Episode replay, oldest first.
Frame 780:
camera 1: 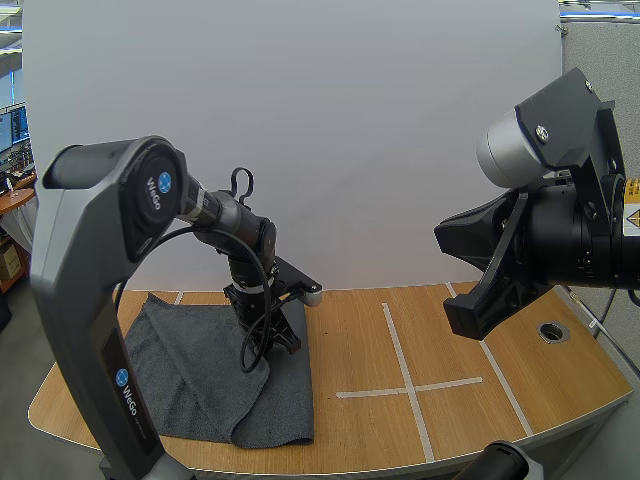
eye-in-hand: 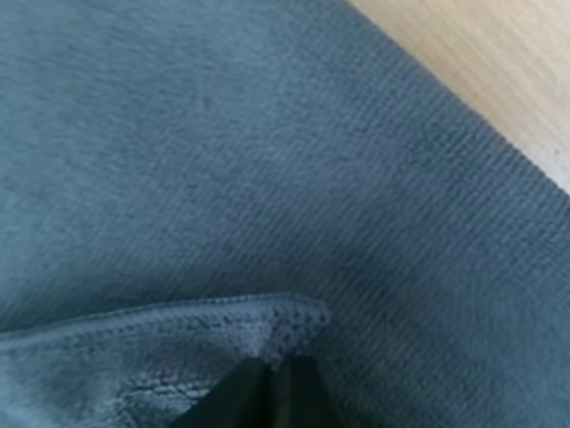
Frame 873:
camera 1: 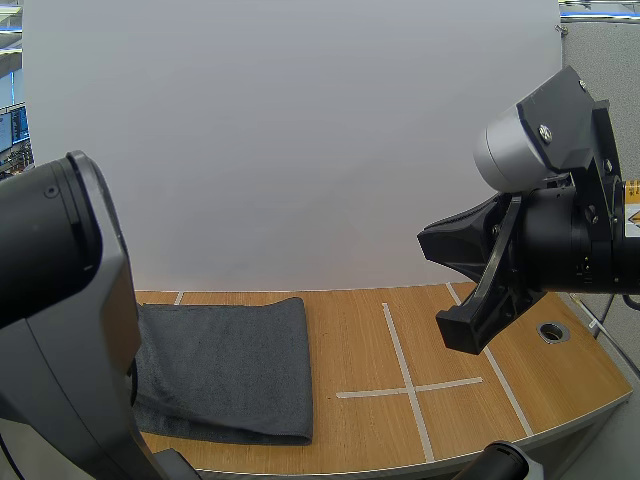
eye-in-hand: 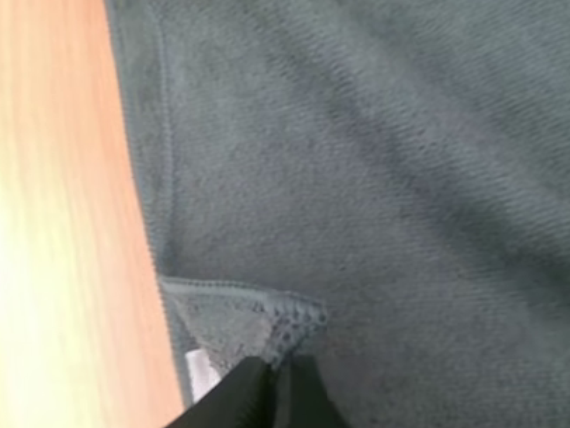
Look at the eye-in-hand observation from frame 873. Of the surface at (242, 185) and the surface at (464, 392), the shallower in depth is the surface at (464, 392).
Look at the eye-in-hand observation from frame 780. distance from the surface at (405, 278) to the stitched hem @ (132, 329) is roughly 8 centimetres
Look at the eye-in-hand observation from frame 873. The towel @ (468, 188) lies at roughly 19 centimetres from the camera.
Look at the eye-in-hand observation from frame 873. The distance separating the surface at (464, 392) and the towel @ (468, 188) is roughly 7 centimetres.
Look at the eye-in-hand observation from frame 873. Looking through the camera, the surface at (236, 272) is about 21 centimetres away.
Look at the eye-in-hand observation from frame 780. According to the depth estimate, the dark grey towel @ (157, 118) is 15 centimetres from the camera.
